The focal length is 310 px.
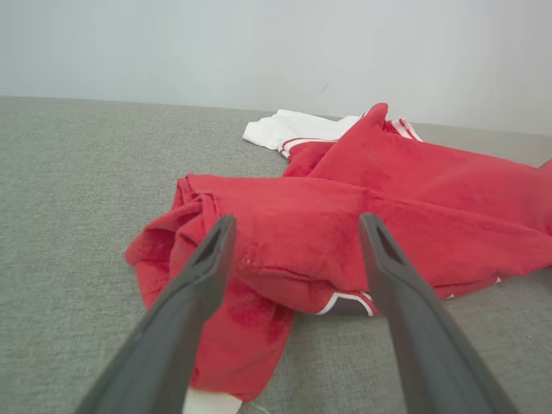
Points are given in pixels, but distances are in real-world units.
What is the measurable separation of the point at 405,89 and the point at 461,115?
0.162 meters

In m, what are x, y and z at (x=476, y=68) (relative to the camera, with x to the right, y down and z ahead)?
(0.397, -0.276, 0.572)

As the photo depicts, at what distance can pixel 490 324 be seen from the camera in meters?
0.171

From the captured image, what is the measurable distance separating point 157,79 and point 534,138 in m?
0.653

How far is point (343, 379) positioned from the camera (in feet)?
0.464

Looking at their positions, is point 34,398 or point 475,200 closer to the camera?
point 34,398

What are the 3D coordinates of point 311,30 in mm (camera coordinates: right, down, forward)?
(58, -291, 496)

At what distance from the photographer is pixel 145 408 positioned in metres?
0.055

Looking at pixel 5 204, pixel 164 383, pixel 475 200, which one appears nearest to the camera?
pixel 164 383

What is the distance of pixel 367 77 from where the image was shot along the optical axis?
55.4 centimetres

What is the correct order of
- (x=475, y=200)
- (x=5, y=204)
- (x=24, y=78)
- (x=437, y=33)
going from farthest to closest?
1. (x=437, y=33)
2. (x=24, y=78)
3. (x=475, y=200)
4. (x=5, y=204)

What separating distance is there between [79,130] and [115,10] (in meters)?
0.273

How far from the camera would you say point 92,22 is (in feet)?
1.457

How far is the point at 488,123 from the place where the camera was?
649mm

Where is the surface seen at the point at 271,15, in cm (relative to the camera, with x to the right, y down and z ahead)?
(-0.7, -30.0, 47.5)

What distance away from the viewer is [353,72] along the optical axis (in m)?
0.545

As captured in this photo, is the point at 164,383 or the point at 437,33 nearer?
the point at 164,383

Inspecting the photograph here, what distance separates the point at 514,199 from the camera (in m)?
0.218

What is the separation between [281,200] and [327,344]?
7.9 cm

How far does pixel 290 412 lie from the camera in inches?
5.09

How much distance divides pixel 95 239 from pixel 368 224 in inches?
6.30

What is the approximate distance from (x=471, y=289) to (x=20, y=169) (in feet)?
1.061

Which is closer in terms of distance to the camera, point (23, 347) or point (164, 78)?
point (23, 347)
